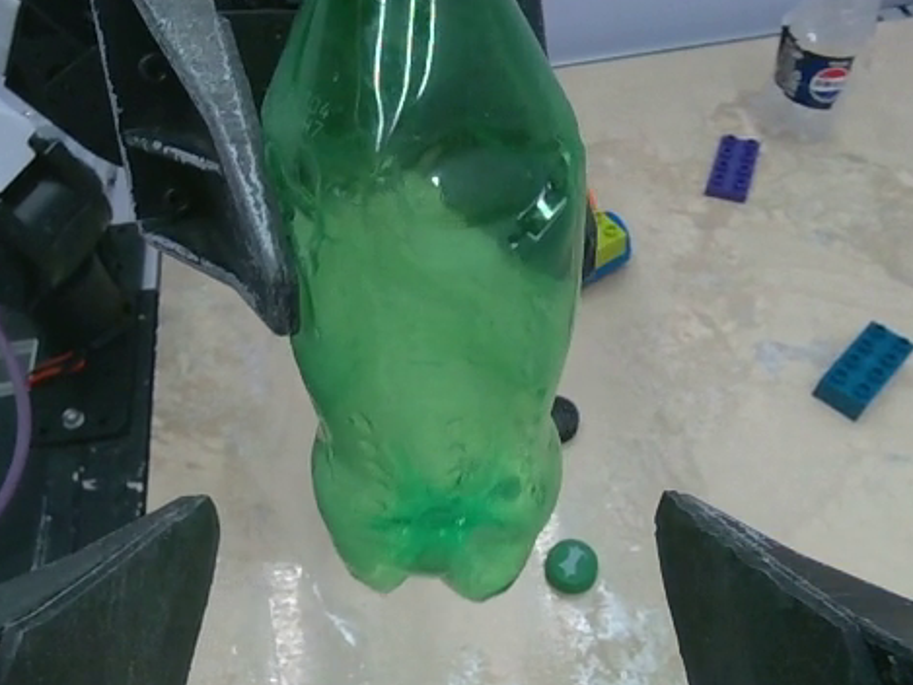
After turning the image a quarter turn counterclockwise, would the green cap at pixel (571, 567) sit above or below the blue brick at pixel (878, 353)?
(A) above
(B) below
(B)
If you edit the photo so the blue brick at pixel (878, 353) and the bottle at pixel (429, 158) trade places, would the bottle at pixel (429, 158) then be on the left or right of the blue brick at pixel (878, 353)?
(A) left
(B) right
(B)
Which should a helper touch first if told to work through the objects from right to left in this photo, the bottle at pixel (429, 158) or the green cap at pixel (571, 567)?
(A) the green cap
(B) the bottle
(A)
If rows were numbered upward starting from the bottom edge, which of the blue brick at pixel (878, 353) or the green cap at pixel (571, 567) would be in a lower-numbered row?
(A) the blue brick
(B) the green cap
(B)
